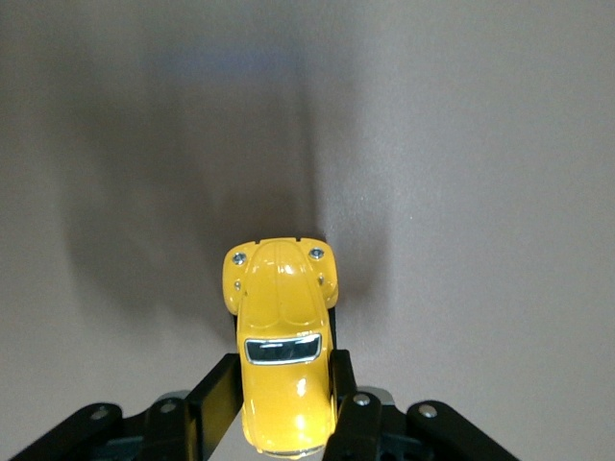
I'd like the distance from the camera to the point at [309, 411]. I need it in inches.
5.4in
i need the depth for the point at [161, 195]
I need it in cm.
15.5cm
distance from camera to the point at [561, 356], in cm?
18.4cm
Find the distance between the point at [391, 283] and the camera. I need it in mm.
170mm
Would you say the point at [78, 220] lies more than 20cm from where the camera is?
no
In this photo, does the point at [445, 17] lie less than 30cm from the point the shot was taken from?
yes
